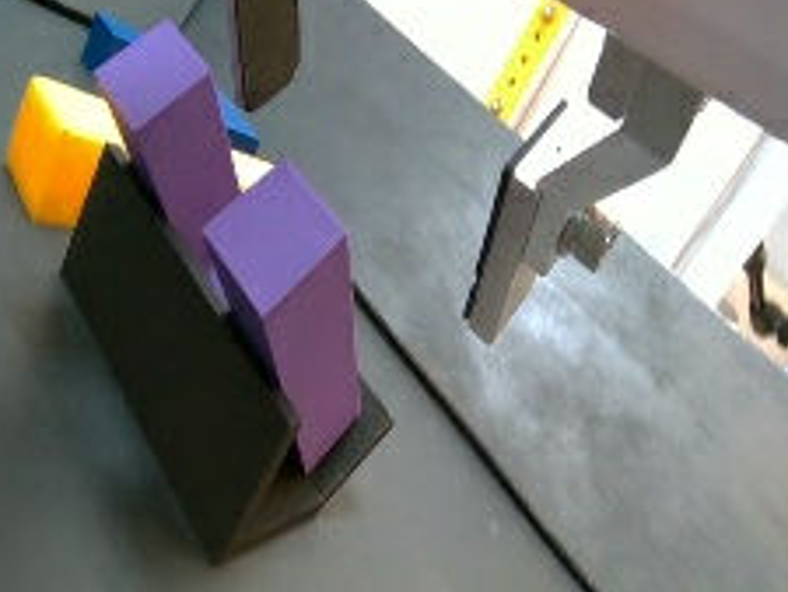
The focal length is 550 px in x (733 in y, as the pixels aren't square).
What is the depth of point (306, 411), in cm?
19.2
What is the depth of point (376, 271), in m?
0.428
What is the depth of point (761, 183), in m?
0.475
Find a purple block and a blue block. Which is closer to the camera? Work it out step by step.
Purple block: pixel (162, 92), depth ~ 18.0 cm
Blue block: pixel (106, 36), depth ~ 39.6 cm
Compare the depths: 18.0 < 39.6
Closer to the camera: purple block
